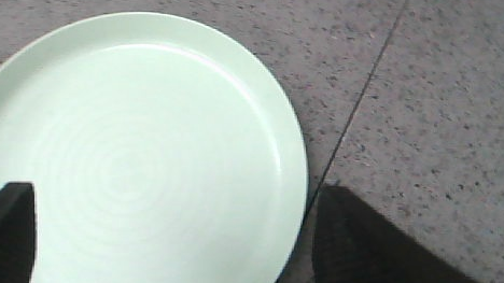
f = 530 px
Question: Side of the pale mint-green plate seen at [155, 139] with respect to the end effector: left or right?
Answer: left

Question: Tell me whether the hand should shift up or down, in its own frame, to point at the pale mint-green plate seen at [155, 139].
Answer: down

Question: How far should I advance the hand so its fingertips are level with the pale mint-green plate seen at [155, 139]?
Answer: about 17.1cm

